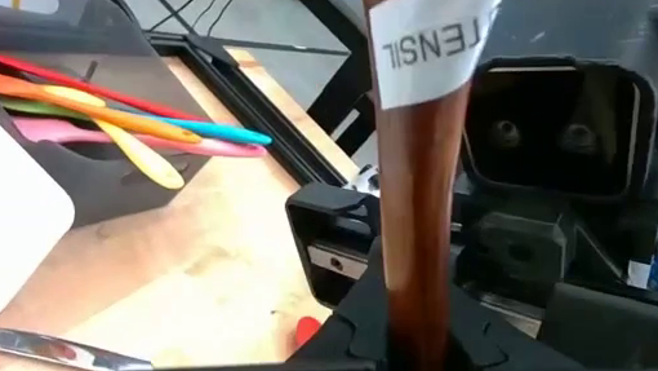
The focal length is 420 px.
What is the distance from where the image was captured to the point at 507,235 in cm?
11.6

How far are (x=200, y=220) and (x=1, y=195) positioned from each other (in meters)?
0.190

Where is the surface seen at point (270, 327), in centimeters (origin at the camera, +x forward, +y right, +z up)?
(36.2, -5.0, -12.3)

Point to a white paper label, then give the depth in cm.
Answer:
[436, 26], 5.2 cm

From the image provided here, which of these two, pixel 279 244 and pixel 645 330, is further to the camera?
pixel 279 244

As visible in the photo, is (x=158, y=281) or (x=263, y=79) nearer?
(x=158, y=281)

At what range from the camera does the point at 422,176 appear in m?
0.058

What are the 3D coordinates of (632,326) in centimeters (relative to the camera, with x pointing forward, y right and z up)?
(8.1, 6.4, -2.9)

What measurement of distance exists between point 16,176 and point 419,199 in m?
0.243

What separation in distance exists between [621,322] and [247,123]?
0.524 m

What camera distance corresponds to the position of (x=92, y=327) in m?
0.275

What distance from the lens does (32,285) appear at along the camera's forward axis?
272 mm

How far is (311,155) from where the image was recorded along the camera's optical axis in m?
0.598

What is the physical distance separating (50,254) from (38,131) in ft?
0.299

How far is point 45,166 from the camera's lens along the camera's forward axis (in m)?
0.259

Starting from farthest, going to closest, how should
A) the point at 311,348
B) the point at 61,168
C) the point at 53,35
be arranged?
the point at 53,35
the point at 61,168
the point at 311,348

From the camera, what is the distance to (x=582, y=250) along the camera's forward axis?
11.5cm

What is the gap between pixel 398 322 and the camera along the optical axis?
0.218 feet
